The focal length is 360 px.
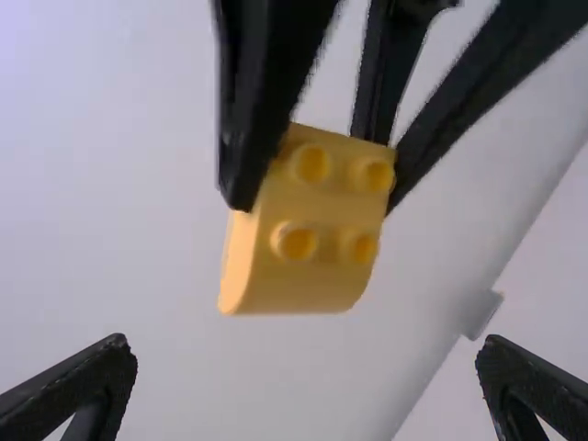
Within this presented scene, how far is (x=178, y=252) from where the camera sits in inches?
17.52

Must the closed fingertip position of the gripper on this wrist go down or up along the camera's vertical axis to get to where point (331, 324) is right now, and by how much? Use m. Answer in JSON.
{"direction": "down", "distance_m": 0.097}

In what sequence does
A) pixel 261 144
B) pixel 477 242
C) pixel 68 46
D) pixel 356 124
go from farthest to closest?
pixel 477 242
pixel 68 46
pixel 356 124
pixel 261 144

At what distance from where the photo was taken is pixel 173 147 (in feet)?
1.41

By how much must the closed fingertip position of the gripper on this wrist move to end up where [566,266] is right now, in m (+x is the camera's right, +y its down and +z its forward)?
(0.270, 0.009, 0.268)

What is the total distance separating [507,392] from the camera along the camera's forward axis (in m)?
0.08

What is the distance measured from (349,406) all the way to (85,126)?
483 millimetres

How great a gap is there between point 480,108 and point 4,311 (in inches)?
21.57

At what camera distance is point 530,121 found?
448 millimetres

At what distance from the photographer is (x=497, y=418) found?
86mm

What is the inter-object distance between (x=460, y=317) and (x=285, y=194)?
18.77 inches

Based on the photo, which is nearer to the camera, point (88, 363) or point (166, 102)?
point (88, 363)

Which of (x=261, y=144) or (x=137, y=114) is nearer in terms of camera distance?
(x=261, y=144)

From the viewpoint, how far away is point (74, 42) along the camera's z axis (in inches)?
15.59

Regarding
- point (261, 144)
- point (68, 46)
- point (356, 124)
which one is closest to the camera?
point (261, 144)

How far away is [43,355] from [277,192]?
519 mm

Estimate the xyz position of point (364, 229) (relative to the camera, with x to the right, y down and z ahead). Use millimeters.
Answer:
(13, 1, 78)

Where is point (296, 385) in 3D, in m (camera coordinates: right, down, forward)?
(-0.007, 0.215, 0.476)

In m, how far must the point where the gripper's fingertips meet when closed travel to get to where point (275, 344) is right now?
0.40

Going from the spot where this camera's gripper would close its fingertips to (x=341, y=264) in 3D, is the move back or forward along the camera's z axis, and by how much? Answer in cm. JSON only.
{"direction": "back", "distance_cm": 1.8}

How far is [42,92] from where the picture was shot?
40.0 cm

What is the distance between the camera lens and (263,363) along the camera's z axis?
1.543 ft

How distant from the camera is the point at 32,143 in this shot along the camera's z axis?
406 millimetres

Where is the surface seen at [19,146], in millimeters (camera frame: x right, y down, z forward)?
(-322, -88, 405)

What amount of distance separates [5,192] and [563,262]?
2.029 feet

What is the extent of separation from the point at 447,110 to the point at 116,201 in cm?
43.4

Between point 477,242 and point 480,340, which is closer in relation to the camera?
point 480,340
